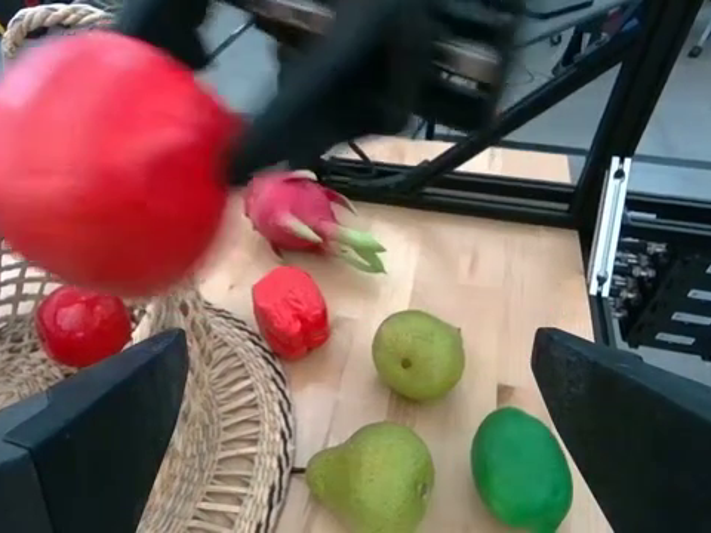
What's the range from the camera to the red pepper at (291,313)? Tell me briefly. Maybe 17.3 in.
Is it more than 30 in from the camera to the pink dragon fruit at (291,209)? No.
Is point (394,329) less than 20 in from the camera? Yes.
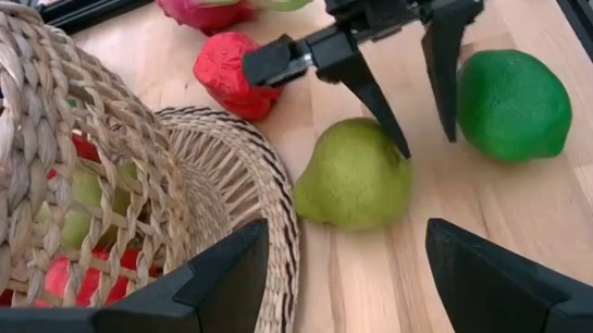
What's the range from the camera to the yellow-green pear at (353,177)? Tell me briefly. Maybe 8.8 in.
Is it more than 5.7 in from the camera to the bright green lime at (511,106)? Yes.
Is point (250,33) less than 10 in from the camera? No.
